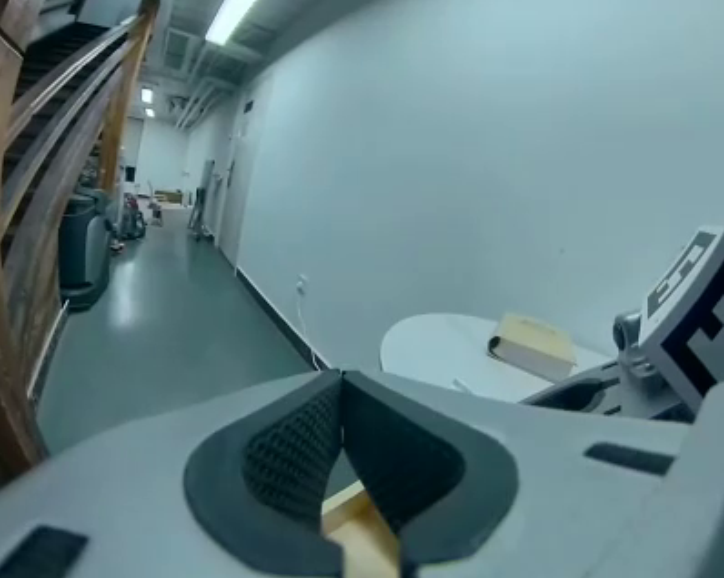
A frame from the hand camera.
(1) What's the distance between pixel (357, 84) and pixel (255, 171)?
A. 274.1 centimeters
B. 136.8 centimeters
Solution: B. 136.8 centimeters
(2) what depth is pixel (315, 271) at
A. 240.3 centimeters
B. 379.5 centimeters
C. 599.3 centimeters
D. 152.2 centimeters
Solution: D. 152.2 centimeters
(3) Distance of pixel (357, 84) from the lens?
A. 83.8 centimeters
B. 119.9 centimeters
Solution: B. 119.9 centimeters
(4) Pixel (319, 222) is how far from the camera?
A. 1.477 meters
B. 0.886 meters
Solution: A. 1.477 meters
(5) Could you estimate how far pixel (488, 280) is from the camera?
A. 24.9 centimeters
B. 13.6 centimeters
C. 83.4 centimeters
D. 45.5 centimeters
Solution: C. 83.4 centimeters
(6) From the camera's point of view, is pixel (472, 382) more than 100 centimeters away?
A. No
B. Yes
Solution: A. No
